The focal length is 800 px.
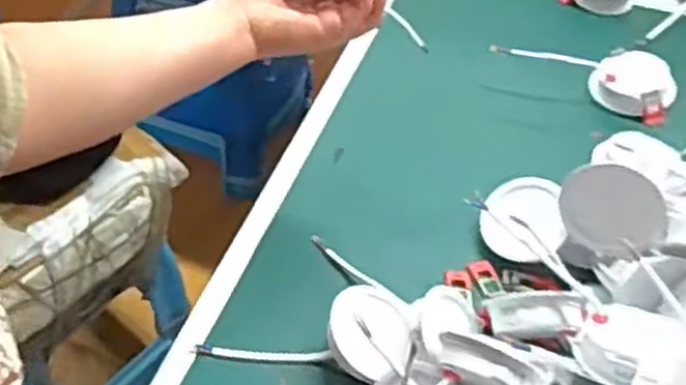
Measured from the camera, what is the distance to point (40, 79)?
452 mm

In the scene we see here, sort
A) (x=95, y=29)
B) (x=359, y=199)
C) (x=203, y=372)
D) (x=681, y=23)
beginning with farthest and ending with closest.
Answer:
1. (x=681, y=23)
2. (x=359, y=199)
3. (x=203, y=372)
4. (x=95, y=29)

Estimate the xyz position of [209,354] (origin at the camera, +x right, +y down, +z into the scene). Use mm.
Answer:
(-106, 127, 645)

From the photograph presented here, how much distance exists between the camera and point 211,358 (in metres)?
0.644

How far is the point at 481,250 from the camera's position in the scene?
0.742 m

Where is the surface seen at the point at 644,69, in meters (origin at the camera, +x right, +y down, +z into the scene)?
(0.288, -0.126, 0.873)

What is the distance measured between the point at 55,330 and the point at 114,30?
599mm

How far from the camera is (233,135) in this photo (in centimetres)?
162.3

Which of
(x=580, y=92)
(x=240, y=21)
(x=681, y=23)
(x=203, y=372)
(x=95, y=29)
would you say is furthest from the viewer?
(x=681, y=23)

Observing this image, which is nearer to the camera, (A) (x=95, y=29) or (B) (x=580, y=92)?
(A) (x=95, y=29)

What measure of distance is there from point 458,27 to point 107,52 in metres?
0.530

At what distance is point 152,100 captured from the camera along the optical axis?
527 millimetres

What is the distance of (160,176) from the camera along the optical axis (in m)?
1.071

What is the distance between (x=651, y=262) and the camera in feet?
2.134

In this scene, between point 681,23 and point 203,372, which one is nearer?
point 203,372

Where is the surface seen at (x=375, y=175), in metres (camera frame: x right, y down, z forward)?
(0.027, -0.018, 0.793)

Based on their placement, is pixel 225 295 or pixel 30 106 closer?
pixel 30 106

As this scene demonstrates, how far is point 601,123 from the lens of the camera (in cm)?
83.9

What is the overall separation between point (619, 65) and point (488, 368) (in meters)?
0.423

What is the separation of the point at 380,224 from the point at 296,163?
3.92 inches

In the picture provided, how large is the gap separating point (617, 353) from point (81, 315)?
68.0cm

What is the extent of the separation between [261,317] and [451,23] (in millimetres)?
437

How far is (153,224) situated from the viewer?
1060mm
